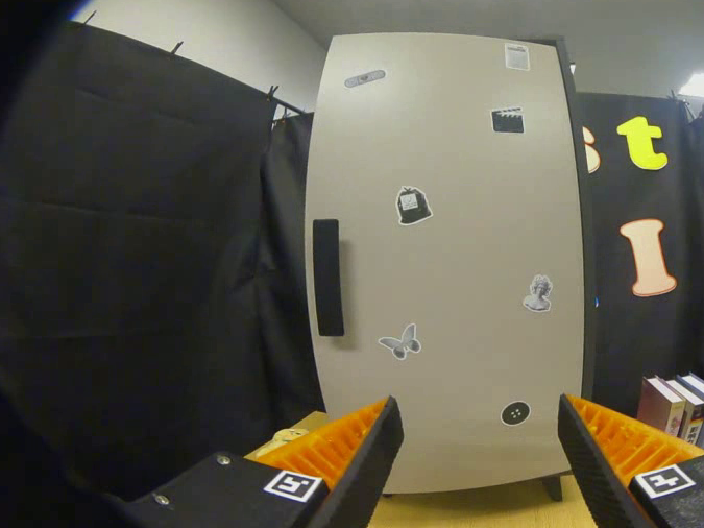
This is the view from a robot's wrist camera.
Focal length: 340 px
> What distance is pixel (575, 164) from the camera at, in centimetres? Number only.
34.3
> Please report the distance between the lens and pixel (252, 358). Report lengths in centimetres. Number only.
115.0
> Camera distance of pixel (308, 73), in centimetres? Number only.
199.1
> Guess how far pixel (498, 43) is from the lens. Report lengths in centimetres. Number only.
35.9
> Taking depth into account, what's the distance between pixel (674, 134) and pixel (495, 355), in centimetres? Number only.
132.6
> depth of pixel (401, 27)
Report lengths in centimetres. Number only.
186.2
> What's the 3D distance pixel (401, 27) to pixel (308, 73), in centimetres? Number only.
74.2
